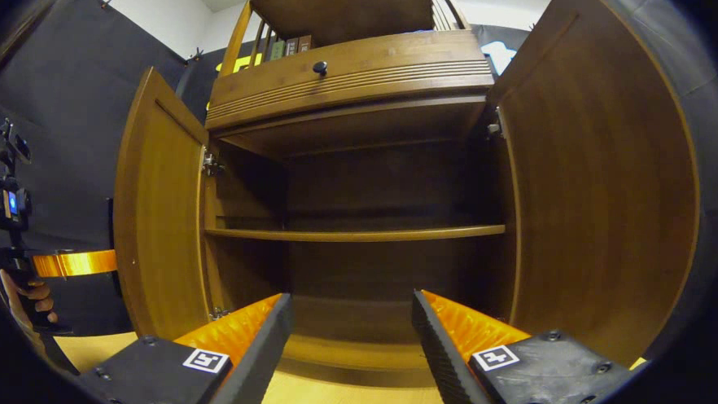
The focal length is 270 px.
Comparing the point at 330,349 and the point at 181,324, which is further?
the point at 330,349

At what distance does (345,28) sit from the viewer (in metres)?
0.749

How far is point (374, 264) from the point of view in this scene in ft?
2.297

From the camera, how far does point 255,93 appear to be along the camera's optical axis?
1.465 ft

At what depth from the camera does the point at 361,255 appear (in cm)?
71.2

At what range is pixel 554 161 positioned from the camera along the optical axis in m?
0.208

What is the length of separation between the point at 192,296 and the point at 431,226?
1.913ft

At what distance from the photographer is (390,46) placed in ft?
1.263

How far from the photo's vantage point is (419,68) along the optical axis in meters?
0.368

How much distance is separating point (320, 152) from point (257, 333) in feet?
2.238

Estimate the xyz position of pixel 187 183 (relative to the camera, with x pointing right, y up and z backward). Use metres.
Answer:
(-0.314, 0.031, -0.406)

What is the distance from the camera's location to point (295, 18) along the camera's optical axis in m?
0.677

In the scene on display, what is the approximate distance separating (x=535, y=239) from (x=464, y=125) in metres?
0.323

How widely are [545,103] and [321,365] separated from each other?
55.6 cm

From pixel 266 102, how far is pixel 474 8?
1826 millimetres

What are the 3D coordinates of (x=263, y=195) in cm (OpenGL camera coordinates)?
(-25.4, 1.5, -66.3)

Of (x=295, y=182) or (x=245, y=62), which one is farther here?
(x=245, y=62)

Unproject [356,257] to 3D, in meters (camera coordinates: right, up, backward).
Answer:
(-0.005, -0.177, -0.714)

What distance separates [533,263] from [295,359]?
444mm

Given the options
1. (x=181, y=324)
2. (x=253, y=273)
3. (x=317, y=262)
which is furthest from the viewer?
(x=317, y=262)

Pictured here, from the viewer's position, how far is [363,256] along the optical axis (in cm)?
71.0

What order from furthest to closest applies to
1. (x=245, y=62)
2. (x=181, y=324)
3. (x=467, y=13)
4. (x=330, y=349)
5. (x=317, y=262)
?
1. (x=467, y=13)
2. (x=245, y=62)
3. (x=317, y=262)
4. (x=330, y=349)
5. (x=181, y=324)

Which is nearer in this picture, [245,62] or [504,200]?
[504,200]
